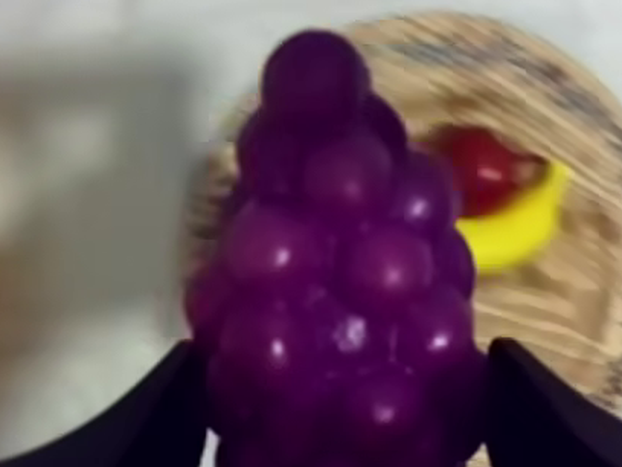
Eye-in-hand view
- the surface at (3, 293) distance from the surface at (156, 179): 12.2 cm.
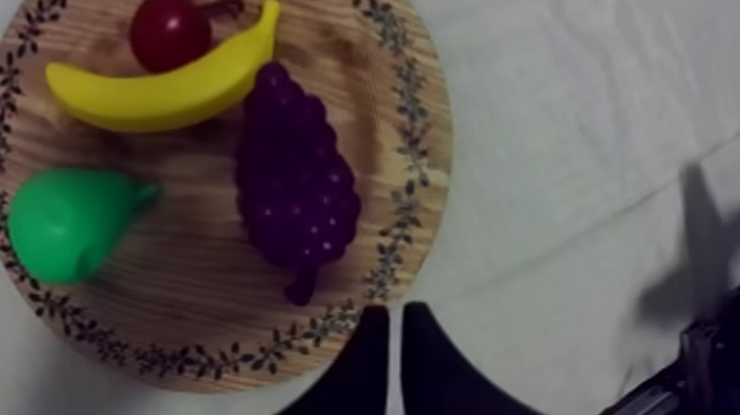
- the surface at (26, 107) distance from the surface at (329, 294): 24.1 cm.
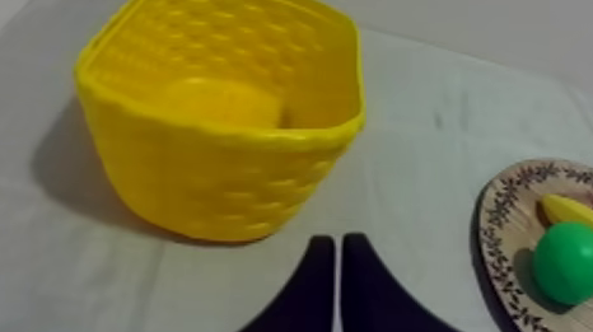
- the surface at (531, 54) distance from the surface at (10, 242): 72.5 cm.
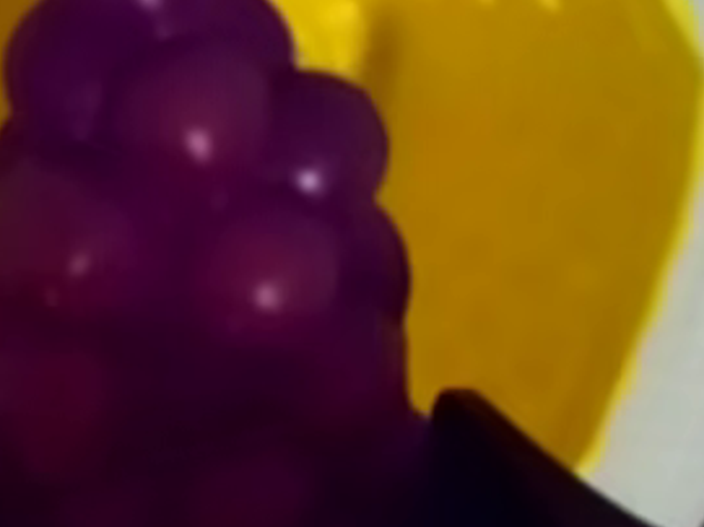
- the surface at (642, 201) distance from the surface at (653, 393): 15.0 cm.
